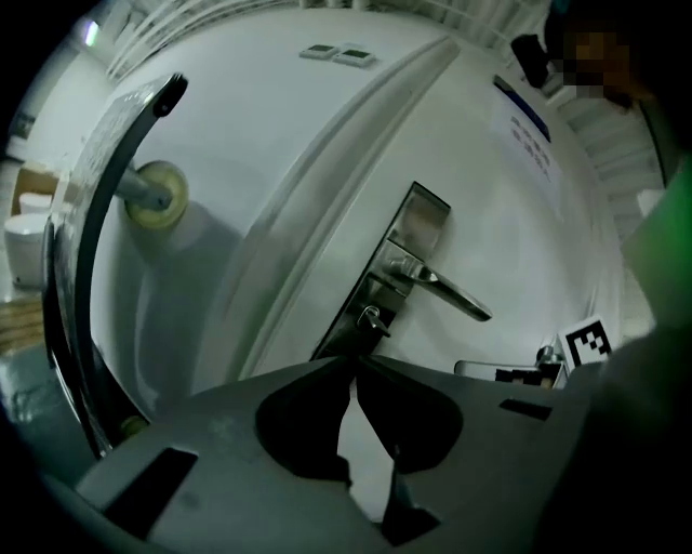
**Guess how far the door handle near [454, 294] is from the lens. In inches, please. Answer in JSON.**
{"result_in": 6.0}

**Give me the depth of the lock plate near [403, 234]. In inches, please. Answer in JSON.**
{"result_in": 7.9}

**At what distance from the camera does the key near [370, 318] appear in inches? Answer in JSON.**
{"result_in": 8.0}

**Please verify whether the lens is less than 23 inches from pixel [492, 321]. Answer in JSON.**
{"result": true}

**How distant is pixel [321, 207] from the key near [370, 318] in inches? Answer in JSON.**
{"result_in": 6.5}

